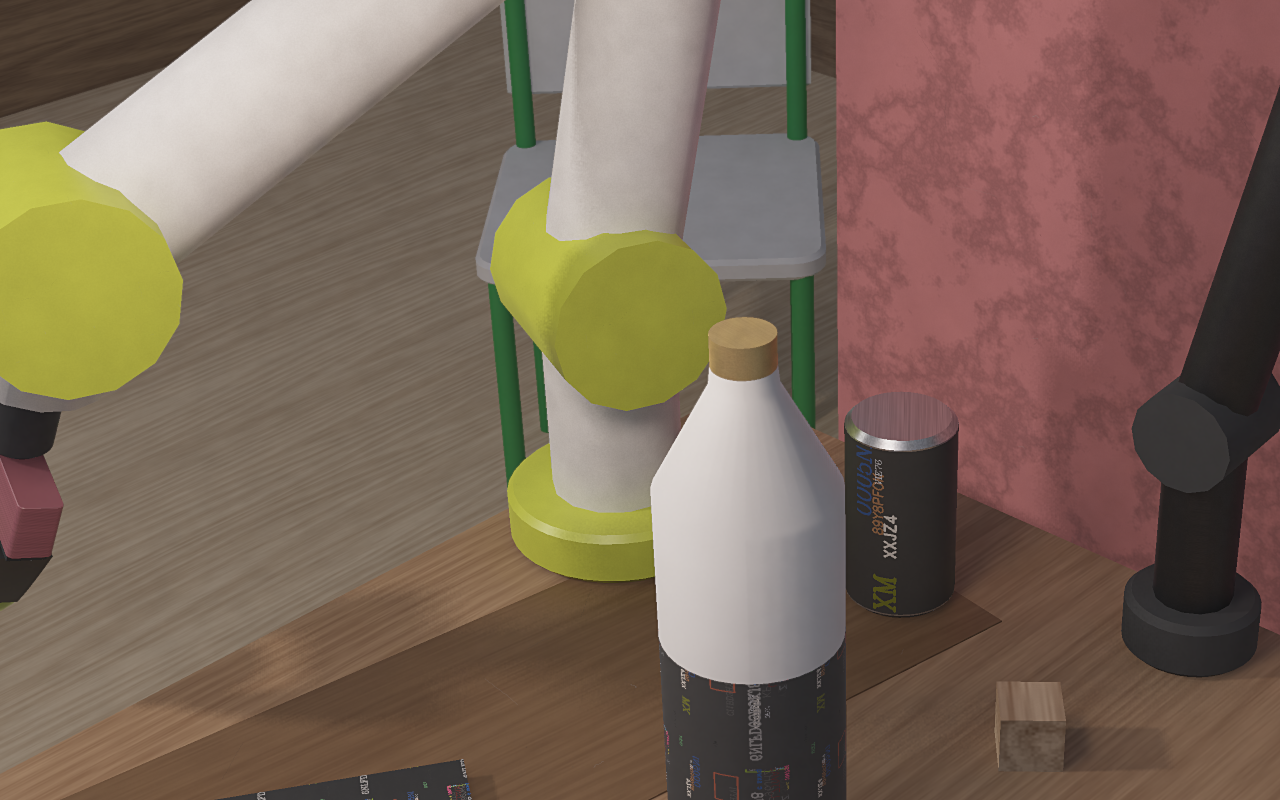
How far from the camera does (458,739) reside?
1.174 m

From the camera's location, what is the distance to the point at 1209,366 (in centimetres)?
110.8

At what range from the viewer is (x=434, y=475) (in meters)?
3.076

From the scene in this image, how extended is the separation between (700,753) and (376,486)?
2.117 meters

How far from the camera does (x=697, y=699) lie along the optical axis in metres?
0.966

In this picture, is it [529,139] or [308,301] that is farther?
[308,301]

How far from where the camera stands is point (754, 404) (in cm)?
91.2

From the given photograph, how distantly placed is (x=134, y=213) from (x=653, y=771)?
0.403m

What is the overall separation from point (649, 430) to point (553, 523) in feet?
0.275

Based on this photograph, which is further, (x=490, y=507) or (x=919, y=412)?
(x=490, y=507)

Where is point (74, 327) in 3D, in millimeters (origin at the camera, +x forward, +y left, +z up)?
(1056, 284, 36)

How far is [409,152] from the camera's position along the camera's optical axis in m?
4.179

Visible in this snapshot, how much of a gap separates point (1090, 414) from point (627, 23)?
470 millimetres

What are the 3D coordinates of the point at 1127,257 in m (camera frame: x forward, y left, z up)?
(1.367, -0.317, 0.093)

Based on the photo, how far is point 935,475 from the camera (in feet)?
3.961

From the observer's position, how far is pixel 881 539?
1227 mm

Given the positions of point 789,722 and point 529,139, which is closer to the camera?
point 789,722
